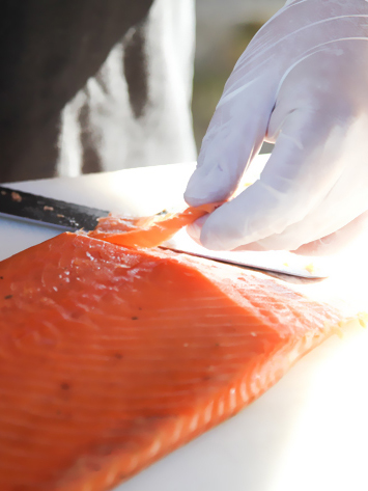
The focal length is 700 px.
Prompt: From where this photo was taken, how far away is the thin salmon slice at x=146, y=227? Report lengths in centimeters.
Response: 31.9 cm

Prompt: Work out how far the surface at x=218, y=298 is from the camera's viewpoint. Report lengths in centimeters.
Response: 28.8 cm

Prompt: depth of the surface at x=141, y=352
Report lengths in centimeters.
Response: 26.3 cm

